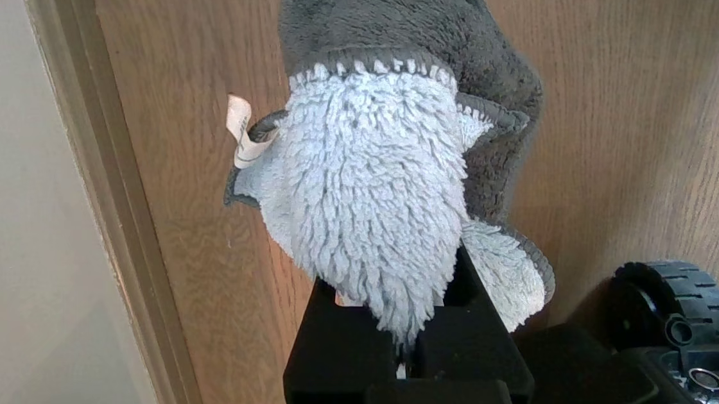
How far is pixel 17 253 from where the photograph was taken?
330 millimetres

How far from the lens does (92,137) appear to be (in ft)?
1.31

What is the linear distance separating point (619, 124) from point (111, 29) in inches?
20.77

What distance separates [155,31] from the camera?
0.39 meters

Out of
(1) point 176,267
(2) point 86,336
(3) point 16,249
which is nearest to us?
(3) point 16,249

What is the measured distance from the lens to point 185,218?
487mm

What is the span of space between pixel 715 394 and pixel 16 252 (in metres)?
0.56

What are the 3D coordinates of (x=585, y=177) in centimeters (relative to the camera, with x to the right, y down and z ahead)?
(25.9, -2.8, 48.2)

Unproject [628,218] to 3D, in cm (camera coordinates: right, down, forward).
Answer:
(32.3, 2.0, 50.8)

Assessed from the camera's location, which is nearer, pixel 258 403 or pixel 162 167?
pixel 162 167

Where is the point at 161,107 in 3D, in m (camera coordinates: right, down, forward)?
(-0.205, -0.098, 0.427)

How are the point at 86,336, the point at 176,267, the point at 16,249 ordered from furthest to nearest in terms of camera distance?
the point at 176,267 → the point at 86,336 → the point at 16,249

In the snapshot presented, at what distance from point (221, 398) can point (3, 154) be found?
0.46 meters

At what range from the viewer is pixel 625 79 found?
435mm

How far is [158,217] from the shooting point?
19.09 inches

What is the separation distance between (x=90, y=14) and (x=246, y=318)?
15.29 inches

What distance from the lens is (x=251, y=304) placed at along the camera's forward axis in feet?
1.80

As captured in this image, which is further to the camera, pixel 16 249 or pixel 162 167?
pixel 162 167

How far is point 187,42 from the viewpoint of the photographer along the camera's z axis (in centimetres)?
40.1

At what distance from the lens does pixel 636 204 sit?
1.640ft

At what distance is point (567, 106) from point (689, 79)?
0.12 metres

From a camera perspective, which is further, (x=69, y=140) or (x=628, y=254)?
(x=628, y=254)

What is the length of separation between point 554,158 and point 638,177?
105mm
